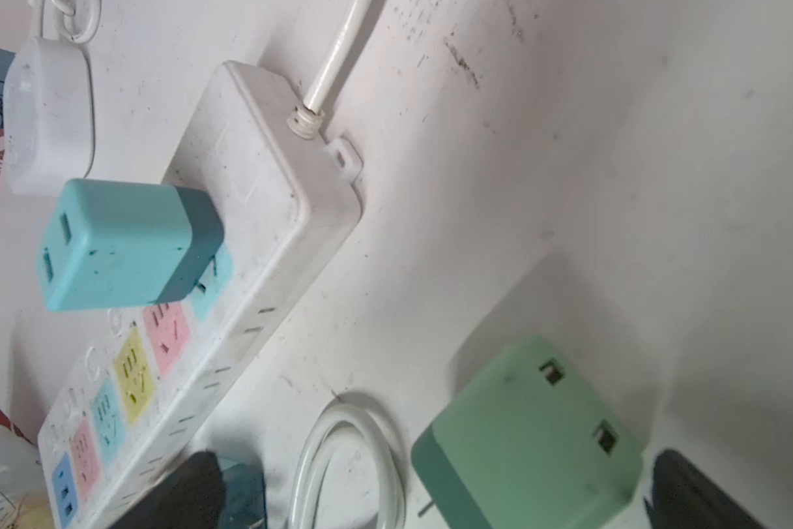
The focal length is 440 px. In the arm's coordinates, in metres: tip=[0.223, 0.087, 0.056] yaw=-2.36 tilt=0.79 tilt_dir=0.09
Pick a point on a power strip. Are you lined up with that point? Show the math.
Power strip: pixel (153, 376)
Going straight down, the gripper lands at: (478, 437)
Offset right in the image: about -0.167 m
Offset up in the image: about -0.015 m, after correcting for the viewing angle (in raw pixels, the point is above the landing spot)
Image right, in the arm's axes = (cos(yaw), sin(yaw)) = (cos(-2.36), sin(-2.36)) = (-0.710, -0.704)
Image up, in the arm's axes = (-sin(yaw), cos(yaw)) = (0.704, -0.710)
Move = offset right * image right + offset up * image up = -0.167 * (-0.710, -0.704) + (-0.015) * (0.704, -0.710) = (0.108, 0.128) m
New position = tip + move = (0.223, 0.087) + (0.108, 0.128) = (0.331, 0.215) m
Distance to move = sqrt(0.108^2 + 0.128^2) = 0.167 m
Lined up (within 0.02 m)? 0.167 >= 0.02, so no
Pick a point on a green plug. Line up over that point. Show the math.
Green plug: pixel (526, 460)
Going straight down, the gripper lands at: (478, 437)
Offset right in the image: about 0.013 m
Offset up in the image: about -0.001 m
Image right, in the arm's axes = (cos(yaw), sin(yaw)) = (cos(-2.36), sin(-2.36)) = (-0.710, -0.704)
Image up, in the arm's axes = (-sin(yaw), cos(yaw)) = (0.704, -0.710)
Move = offset right * image right + offset up * image up = 0.013 * (-0.710, -0.704) + (-0.001) * (0.704, -0.710) = (-0.010, -0.008) m
New position = tip + move = (0.223, 0.087) + (-0.010, -0.008) = (0.213, 0.079) m
Distance to move = sqrt((-0.010)^2 + (-0.008)^2) = 0.013 m
Lined up before moving (within 0.02 m)? 0.013 < 0.02, so yes
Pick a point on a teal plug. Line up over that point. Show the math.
Teal plug: pixel (131, 240)
Going straight down, the gripper lands at: (478, 437)
Offset right in the image: about -0.107 m
Offset up in the image: about 0.046 m
Image right, in the arm's axes = (cos(yaw), sin(yaw)) = (cos(-2.36), sin(-2.36)) = (-0.710, -0.704)
Image up, in the arm's axes = (-sin(yaw), cos(yaw)) = (0.704, -0.710)
Move = offset right * image right + offset up * image up = -0.107 * (-0.710, -0.704) + 0.046 * (0.704, -0.710) = (0.108, 0.043) m
New position = tip + move = (0.223, 0.087) + (0.108, 0.043) = (0.331, 0.130) m
Distance to move = sqrt(0.108^2 + 0.043^2) = 0.116 m
Lined up before moving (within 0.02 m)? 0.116 >= 0.02, so no
